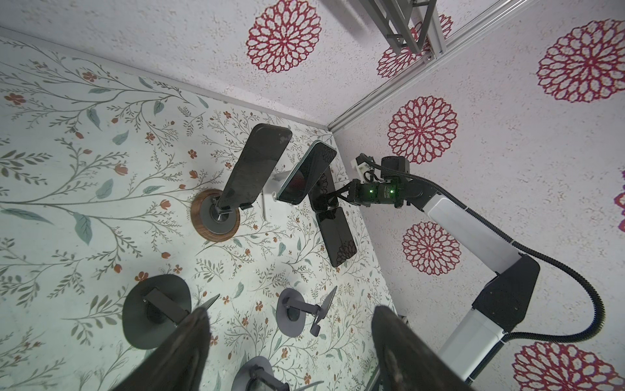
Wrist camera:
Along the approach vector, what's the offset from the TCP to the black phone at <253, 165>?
Still 0.235 m.

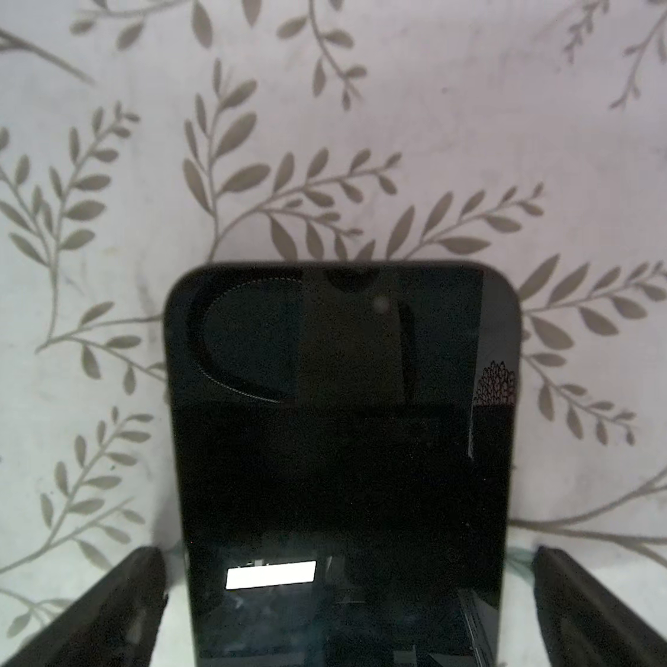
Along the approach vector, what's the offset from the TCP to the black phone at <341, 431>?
Still 0.008 m.

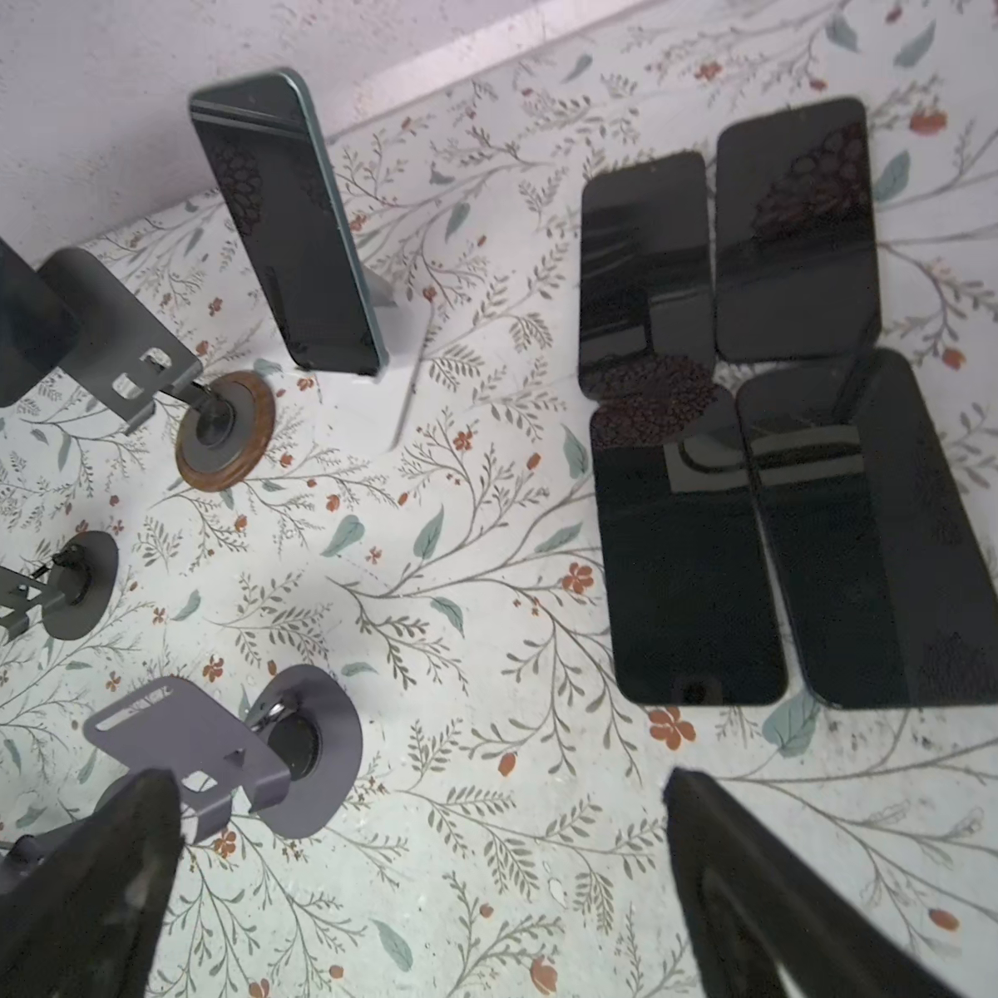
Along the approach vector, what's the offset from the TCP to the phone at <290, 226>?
Still 0.254 m.

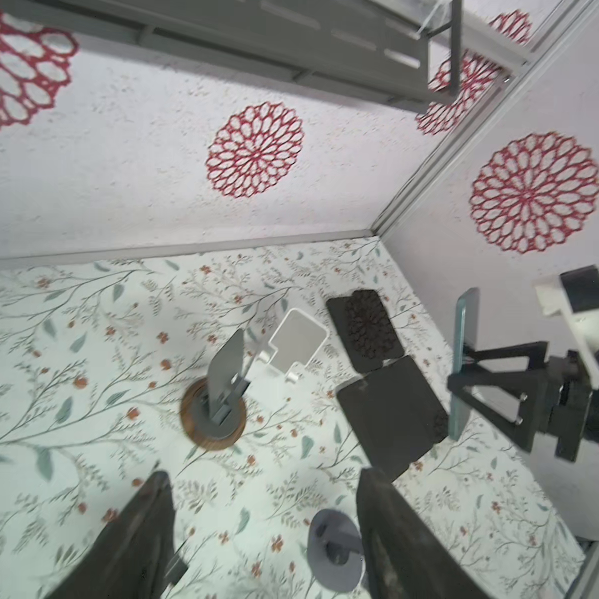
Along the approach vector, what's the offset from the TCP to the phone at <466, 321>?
Still 0.237 m.

